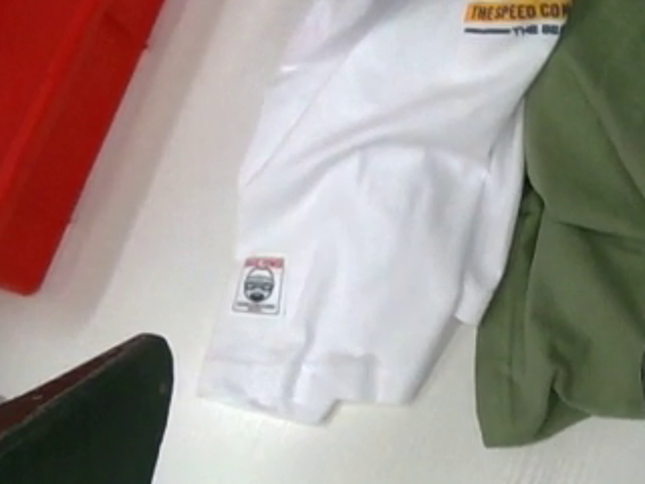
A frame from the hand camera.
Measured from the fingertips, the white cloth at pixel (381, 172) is 32 cm away.
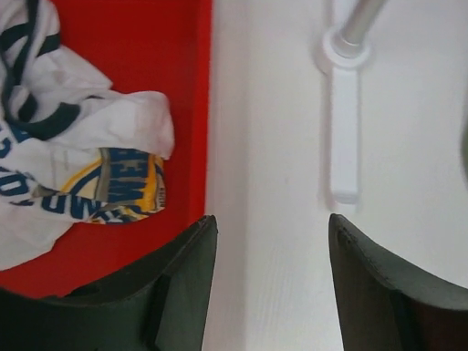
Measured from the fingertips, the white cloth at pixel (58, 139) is 23 cm away.
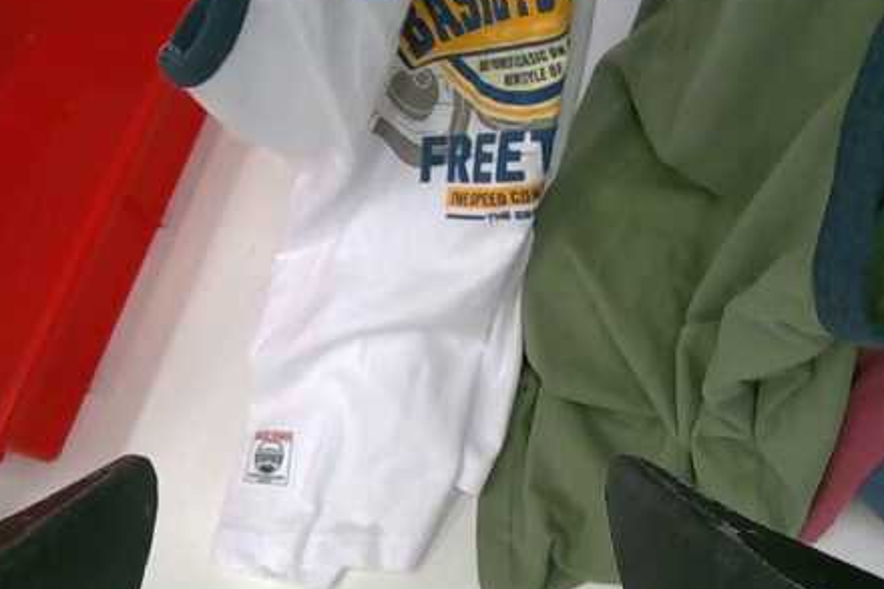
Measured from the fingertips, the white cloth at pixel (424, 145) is 34 cm away.
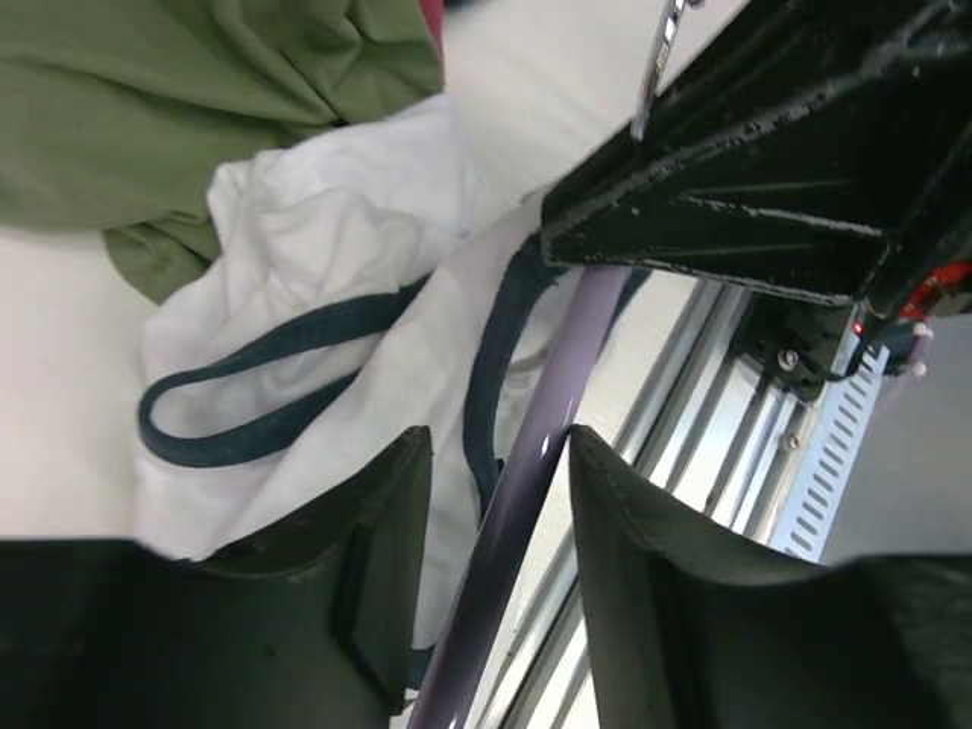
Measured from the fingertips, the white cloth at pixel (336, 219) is 14 cm away.
